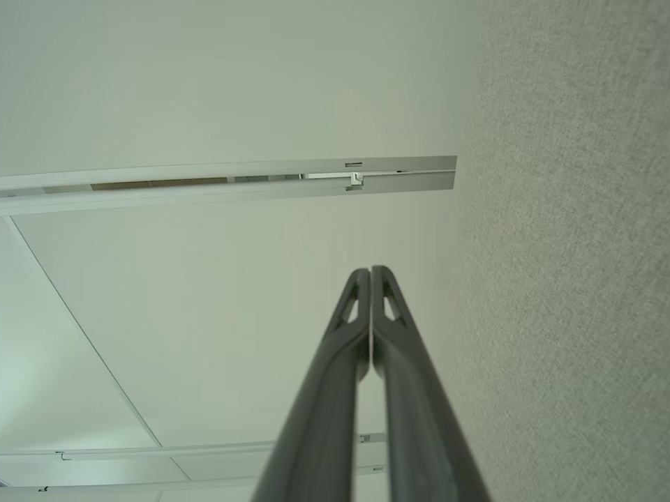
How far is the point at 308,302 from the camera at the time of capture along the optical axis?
91.6cm

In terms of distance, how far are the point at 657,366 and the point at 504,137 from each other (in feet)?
0.616

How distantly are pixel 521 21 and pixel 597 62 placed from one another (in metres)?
0.098

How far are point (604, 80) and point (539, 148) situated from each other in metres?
0.060

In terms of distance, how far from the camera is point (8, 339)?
38.83 inches

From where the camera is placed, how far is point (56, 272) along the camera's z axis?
0.877m

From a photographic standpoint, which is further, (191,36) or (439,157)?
(439,157)

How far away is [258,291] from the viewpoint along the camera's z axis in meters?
0.901

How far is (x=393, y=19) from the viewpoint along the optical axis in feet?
1.897

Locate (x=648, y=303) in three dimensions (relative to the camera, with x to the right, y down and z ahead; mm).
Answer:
(136, 23, 138)

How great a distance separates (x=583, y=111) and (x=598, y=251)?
75 millimetres

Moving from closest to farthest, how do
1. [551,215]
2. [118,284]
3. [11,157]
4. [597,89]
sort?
[597,89] < [551,215] < [11,157] < [118,284]

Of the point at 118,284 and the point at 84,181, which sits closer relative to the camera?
the point at 84,181

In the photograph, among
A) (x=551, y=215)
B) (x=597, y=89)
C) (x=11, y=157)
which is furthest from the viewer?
(x=11, y=157)

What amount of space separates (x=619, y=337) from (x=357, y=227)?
65.2cm

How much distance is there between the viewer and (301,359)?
1.027 m

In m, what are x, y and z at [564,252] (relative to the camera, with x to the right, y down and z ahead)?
(0.135, 0.001, 0.193)

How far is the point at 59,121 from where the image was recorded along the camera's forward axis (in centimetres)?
69.2

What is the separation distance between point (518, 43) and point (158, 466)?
65.57 inches

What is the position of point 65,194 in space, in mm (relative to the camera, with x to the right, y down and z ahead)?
(-581, -123, 775)

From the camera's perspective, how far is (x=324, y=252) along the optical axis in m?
0.833

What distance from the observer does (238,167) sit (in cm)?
73.1

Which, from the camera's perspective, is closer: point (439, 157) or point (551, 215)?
point (551, 215)
